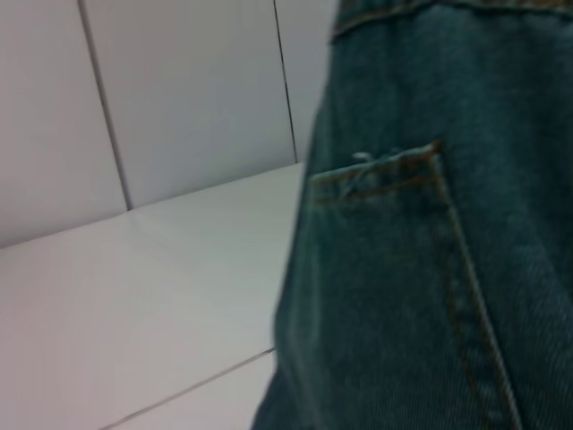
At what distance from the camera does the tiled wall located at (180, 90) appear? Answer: 92.1 cm
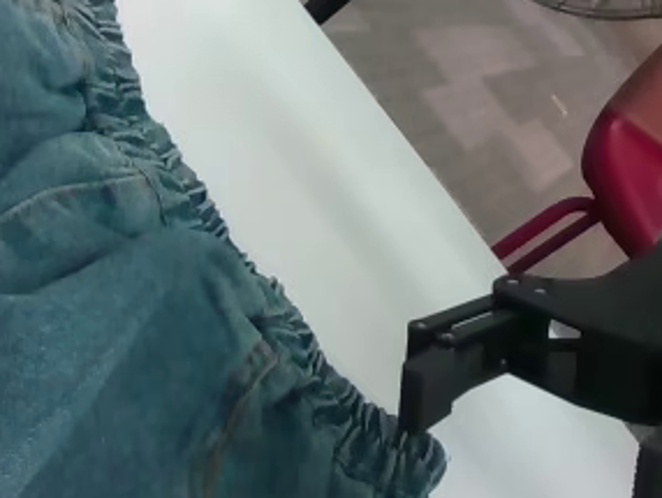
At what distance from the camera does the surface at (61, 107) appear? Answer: 48.6 cm
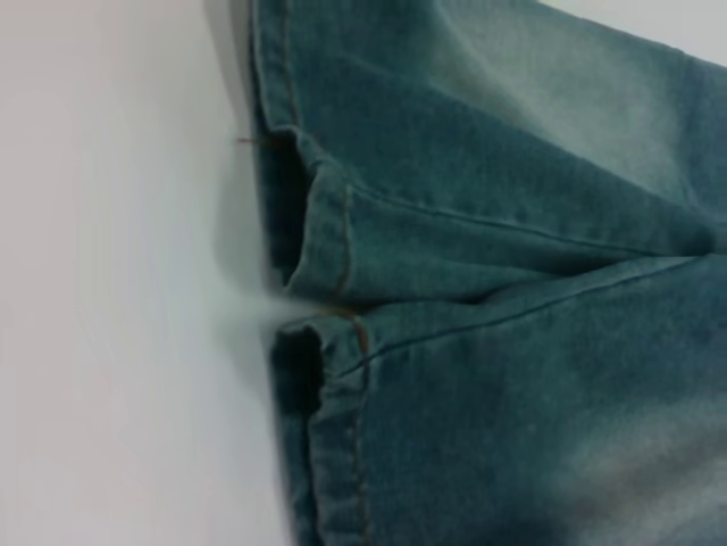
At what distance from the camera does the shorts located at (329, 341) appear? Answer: 22.2 cm
